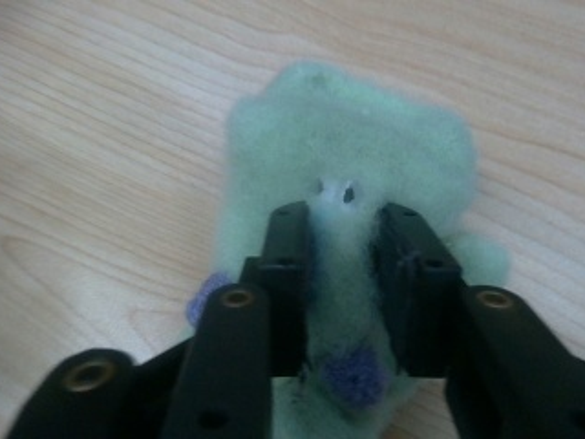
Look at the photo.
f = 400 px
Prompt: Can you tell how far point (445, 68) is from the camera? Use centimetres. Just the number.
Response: 16.3

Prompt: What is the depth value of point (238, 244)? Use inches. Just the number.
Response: 3.8

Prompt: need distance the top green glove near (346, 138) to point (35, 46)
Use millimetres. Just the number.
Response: 163

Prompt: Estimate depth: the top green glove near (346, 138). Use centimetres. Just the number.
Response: 9.2

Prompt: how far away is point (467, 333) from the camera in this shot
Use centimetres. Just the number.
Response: 6.2

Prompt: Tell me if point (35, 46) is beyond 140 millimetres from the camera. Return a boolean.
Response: true

